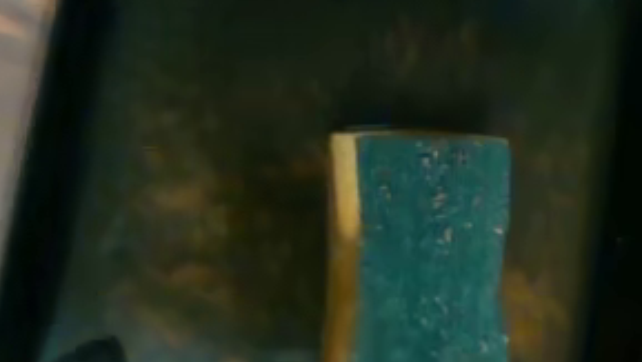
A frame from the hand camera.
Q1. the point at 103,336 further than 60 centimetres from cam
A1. No

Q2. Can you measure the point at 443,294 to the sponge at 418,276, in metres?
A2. They're about 0.009 metres apart.

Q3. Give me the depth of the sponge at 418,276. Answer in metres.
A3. Roughly 0.216 metres from the viewpoint.

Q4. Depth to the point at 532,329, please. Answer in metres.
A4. Looks like 0.246 metres.

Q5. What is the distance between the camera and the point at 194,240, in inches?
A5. Approximately 9.3 inches.

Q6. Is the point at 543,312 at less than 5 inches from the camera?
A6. No

